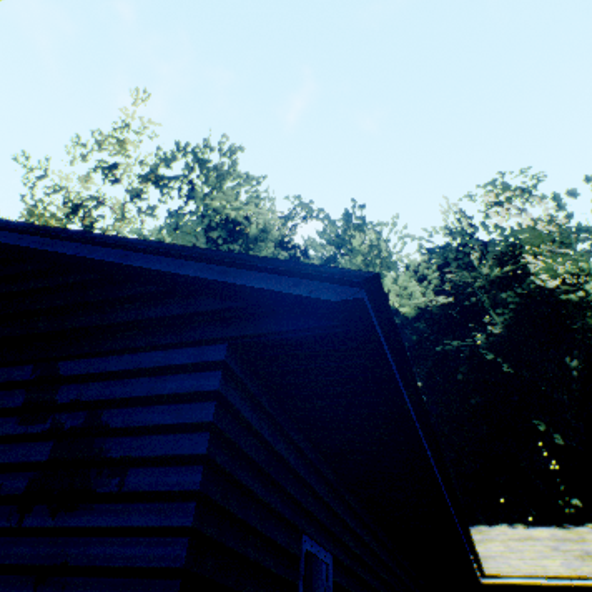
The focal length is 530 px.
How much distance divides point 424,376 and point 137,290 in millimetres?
16630

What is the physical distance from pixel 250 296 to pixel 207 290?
0.46 metres

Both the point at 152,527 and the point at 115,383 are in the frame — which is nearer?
the point at 152,527

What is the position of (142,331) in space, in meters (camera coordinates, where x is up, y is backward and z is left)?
(-0.30, -4.65, 1.31)

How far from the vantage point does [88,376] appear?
4.55 m

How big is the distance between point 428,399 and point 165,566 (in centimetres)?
1821

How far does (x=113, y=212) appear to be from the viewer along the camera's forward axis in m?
23.9

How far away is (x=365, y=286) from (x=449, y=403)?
18.2m

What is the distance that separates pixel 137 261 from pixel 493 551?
12.2m

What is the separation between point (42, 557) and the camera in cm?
372

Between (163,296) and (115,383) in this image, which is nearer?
(115,383)

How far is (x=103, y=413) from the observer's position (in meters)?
4.26

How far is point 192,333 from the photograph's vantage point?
4.44 meters

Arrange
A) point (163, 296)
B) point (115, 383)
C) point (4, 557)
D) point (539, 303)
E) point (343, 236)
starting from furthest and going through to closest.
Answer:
1. point (343, 236)
2. point (539, 303)
3. point (163, 296)
4. point (115, 383)
5. point (4, 557)

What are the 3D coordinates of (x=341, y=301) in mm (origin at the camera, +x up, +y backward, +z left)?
(-32, -3472, -303)

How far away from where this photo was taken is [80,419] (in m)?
4.30

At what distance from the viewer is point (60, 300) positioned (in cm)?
527

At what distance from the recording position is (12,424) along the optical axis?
452 centimetres

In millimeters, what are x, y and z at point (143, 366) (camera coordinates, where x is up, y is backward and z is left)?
(-563, -4405, 1227)

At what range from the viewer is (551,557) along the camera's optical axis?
1191cm

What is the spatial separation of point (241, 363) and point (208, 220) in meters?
19.6

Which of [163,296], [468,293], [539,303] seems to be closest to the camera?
[163,296]

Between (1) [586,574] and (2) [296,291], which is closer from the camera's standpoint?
(2) [296,291]
